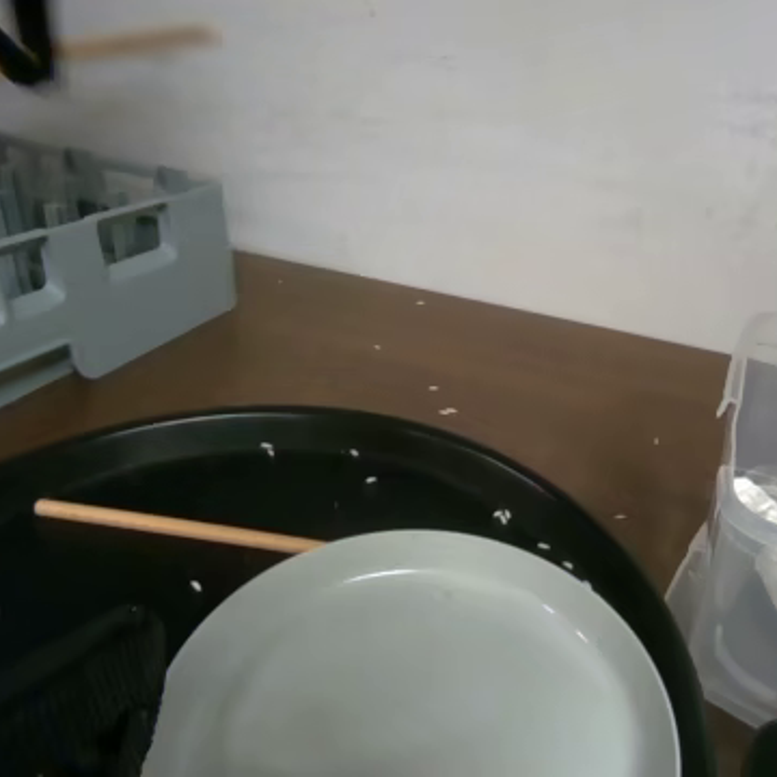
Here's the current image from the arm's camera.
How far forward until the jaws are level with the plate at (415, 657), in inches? approx. 5.7 inches
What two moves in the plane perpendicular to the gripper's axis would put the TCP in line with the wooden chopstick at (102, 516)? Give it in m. 0.195 metres to the left, then 0.131 metres down
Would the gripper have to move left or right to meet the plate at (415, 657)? left
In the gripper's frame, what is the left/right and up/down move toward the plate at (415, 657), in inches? 1.3 inches to the left, then 5.9 inches down
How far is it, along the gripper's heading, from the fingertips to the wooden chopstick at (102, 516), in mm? approx. 214 millimetres
